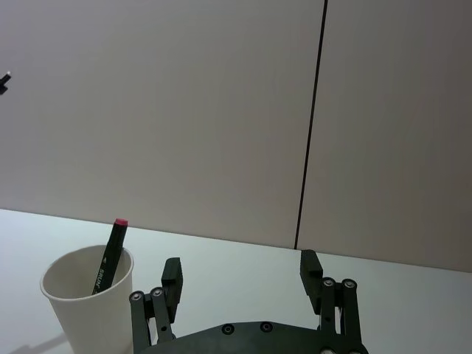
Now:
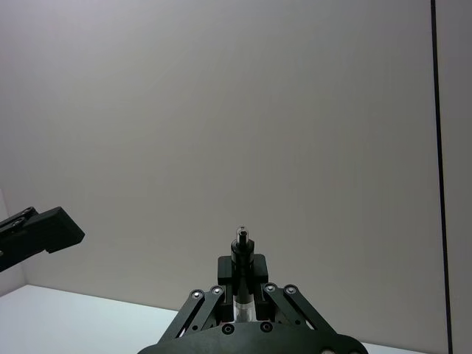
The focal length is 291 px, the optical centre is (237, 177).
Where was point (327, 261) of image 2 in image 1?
[221, 170]
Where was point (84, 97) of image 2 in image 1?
out of view
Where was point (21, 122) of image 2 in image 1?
out of view
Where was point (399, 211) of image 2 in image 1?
[282, 130]
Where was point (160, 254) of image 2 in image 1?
[59, 162]
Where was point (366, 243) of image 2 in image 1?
[254, 155]
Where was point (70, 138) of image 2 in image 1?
out of view
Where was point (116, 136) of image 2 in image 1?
out of view
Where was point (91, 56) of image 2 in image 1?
out of view
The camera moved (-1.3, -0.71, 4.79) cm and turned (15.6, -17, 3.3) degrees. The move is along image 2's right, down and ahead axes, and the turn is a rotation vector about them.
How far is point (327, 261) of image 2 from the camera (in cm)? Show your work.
Match in image 1: (221, 170)
Lens distortion: small
Without the rotation = (221, 170) rotated by (-15.6, 17, -3.3) degrees = (312, 251)
Parallax in x = 312 - 327 = -15 px
Pixels from centre = 312 - 237 = 75 px
Depth = (focal length * move right - pixels from centre * move ahead) / parallax = (291 * (-1.3) - 75 * 4.79) / (-15) = (-378.3 - 359.25) / (-15) = -737.55 / (-15) = 49.2 cm
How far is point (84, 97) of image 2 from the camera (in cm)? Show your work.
Match in image 1: out of view, so can't triangulate
Depth by eye: about 63.9 cm
